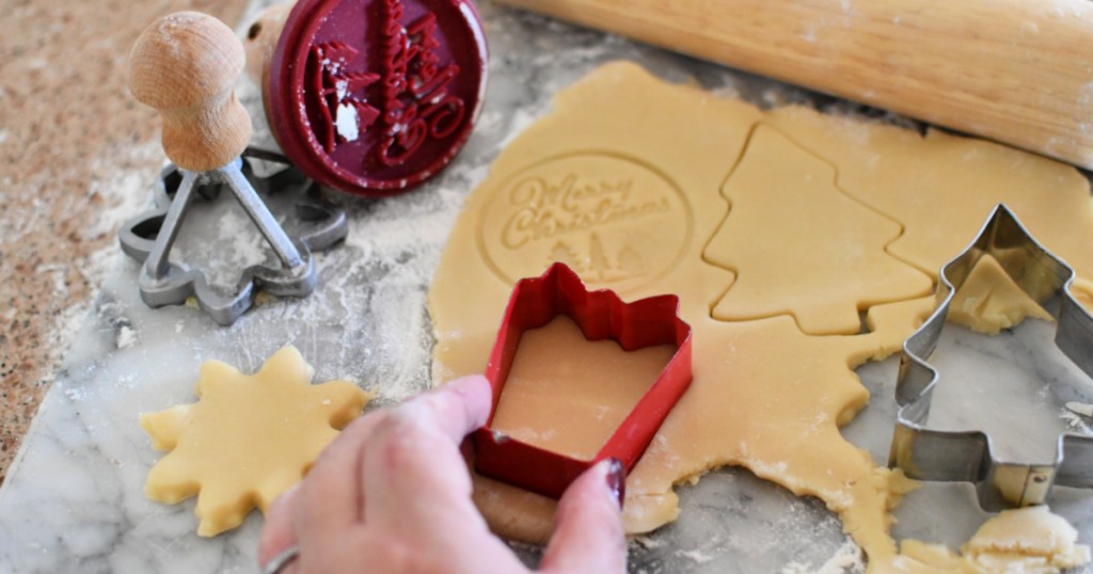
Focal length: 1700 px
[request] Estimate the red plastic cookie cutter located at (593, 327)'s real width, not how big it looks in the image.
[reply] Around 55 millimeters
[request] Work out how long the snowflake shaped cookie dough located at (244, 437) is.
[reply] Around 66 millimeters
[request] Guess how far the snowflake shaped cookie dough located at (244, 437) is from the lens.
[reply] Around 491 millimeters
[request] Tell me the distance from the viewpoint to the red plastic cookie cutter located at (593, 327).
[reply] Around 505 millimeters
